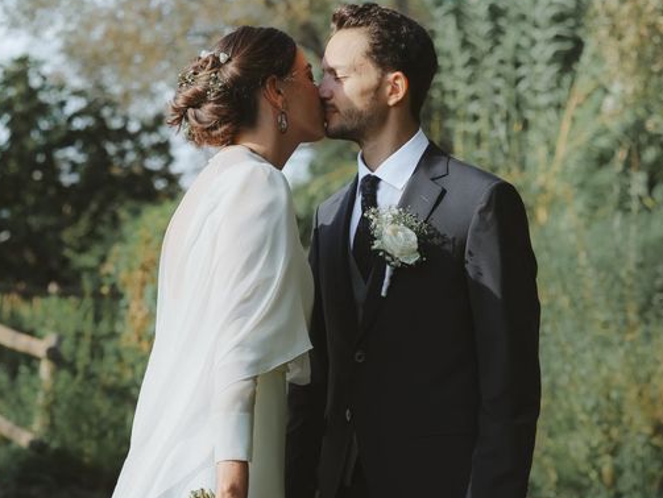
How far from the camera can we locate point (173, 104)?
10.4ft

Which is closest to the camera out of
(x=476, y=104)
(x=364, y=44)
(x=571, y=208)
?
(x=364, y=44)

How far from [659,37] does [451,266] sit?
7028 millimetres

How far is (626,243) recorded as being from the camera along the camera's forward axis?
991 cm

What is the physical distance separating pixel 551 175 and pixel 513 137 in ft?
6.77

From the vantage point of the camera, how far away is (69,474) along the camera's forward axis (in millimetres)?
8609

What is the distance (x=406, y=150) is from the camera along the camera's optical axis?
336 cm

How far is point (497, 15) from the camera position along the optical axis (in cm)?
1546

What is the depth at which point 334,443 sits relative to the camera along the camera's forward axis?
130 inches

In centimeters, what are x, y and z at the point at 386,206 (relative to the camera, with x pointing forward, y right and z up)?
(328, 13, 10)

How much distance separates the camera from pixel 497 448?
3.02 m

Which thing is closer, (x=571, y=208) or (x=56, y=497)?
(x=56, y=497)

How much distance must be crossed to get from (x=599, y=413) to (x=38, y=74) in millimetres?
8105

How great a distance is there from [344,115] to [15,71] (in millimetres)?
11724

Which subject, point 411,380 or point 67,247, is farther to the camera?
point 67,247

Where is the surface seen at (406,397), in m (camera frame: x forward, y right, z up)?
(3.19, 0.17, -0.34)

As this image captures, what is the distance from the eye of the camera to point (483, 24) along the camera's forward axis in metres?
15.0

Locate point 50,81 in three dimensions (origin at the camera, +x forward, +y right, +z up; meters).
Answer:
(15.13, -3.08, 1.84)

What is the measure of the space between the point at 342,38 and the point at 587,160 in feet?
33.6

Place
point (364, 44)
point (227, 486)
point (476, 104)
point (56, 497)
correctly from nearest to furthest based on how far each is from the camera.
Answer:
1. point (227, 486)
2. point (364, 44)
3. point (56, 497)
4. point (476, 104)

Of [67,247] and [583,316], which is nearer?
[583,316]

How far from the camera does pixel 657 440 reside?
8638 millimetres

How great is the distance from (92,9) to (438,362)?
14.6 metres
